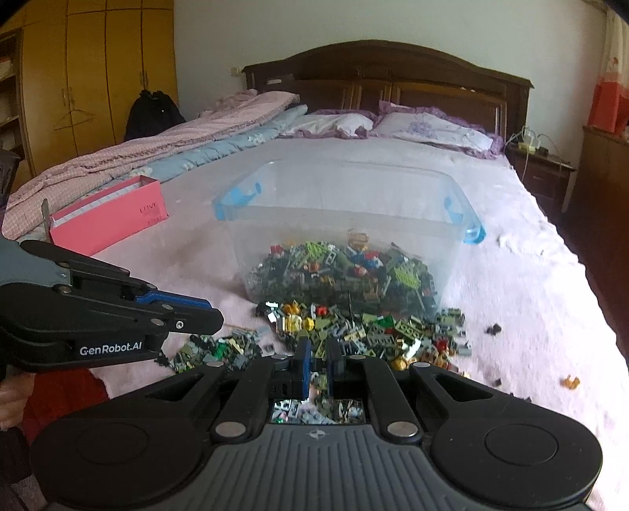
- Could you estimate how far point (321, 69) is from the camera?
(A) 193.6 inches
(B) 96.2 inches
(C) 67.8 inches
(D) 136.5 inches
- (C) 67.8 inches
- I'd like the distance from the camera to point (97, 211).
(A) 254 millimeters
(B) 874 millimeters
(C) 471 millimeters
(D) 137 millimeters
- (C) 471 millimeters
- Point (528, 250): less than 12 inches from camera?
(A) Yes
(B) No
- (B) No
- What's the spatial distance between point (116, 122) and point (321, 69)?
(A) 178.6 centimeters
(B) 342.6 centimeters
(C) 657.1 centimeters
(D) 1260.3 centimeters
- (A) 178.6 centimeters
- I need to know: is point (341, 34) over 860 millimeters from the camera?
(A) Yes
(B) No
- (A) Yes
